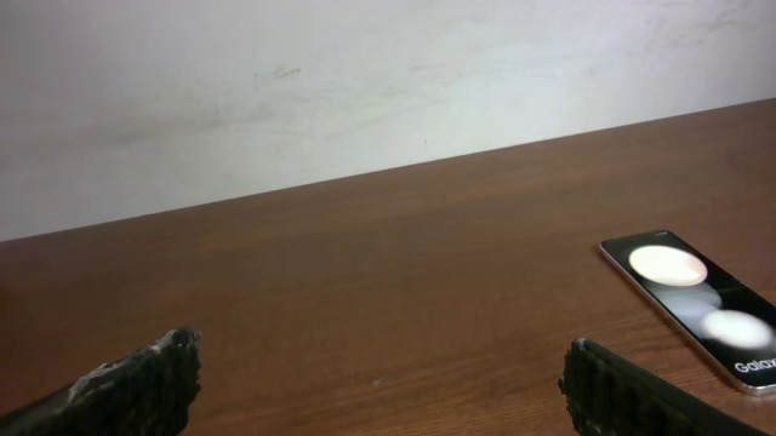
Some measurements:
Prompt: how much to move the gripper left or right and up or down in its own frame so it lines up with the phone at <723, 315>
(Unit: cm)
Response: Move 25.2 cm to the right and 12.2 cm down.

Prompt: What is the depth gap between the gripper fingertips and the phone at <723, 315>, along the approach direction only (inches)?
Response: I'd say 6.3 in.

